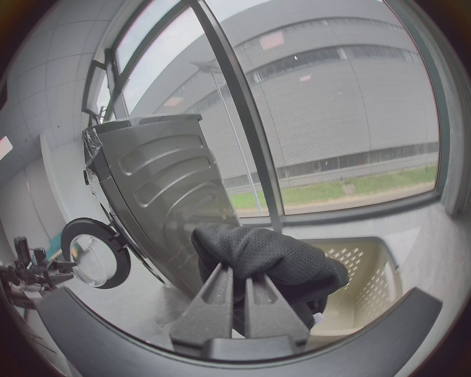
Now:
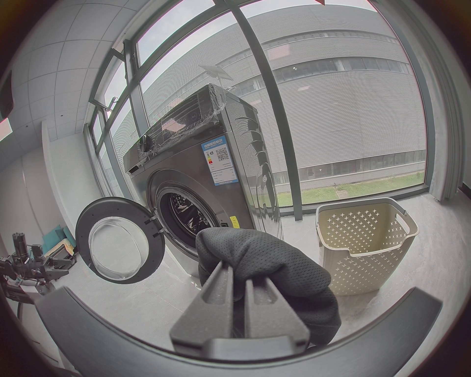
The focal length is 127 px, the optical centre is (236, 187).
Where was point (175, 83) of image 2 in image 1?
[150, 89]
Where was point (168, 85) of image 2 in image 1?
[145, 92]
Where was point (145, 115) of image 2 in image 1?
hidden
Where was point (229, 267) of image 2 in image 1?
on the gripper
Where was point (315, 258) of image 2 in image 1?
hidden
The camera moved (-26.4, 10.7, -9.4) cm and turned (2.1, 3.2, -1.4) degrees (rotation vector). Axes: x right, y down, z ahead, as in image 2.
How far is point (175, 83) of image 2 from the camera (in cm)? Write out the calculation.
In image 1: (150, 89)
Lens distortion: too large to triangulate
Estimated depth: about 101.2 cm
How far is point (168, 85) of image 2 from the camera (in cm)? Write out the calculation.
In image 1: (145, 92)
Lens distortion: too large to triangulate
Estimated depth: about 104.2 cm
